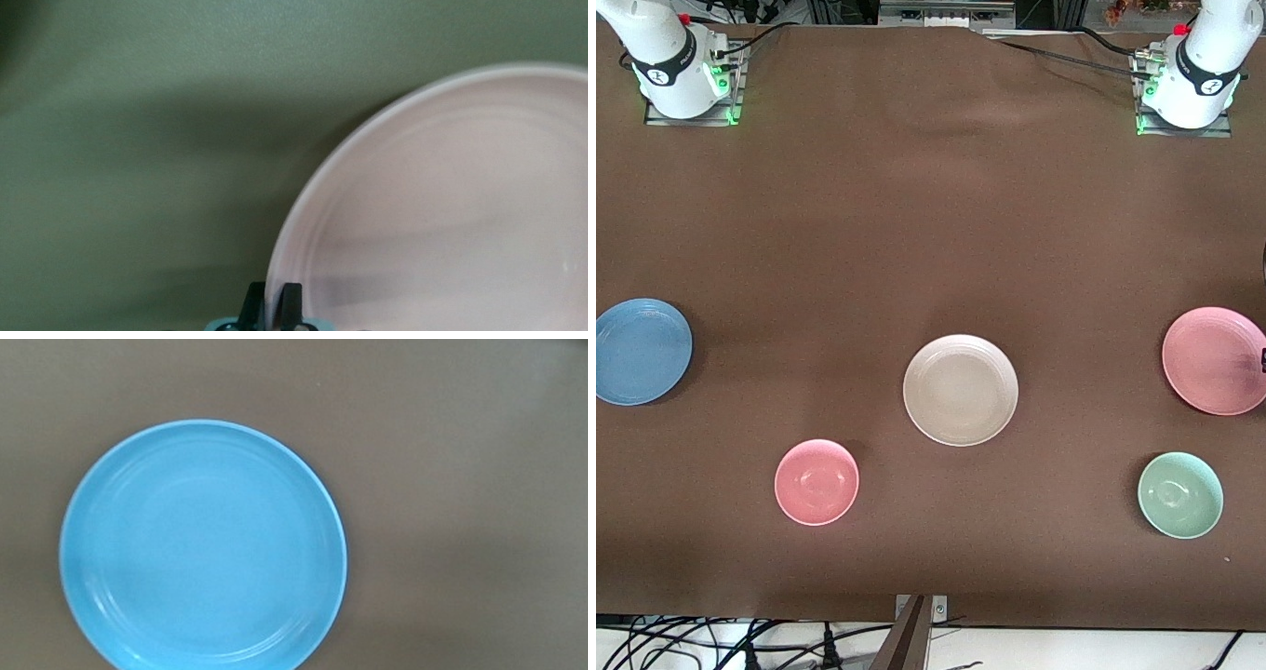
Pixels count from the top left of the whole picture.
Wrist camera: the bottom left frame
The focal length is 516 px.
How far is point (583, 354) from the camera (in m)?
0.349
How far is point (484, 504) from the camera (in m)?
0.368
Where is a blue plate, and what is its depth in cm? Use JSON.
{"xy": [205, 560], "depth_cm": 37.4}
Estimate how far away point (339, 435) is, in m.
0.361
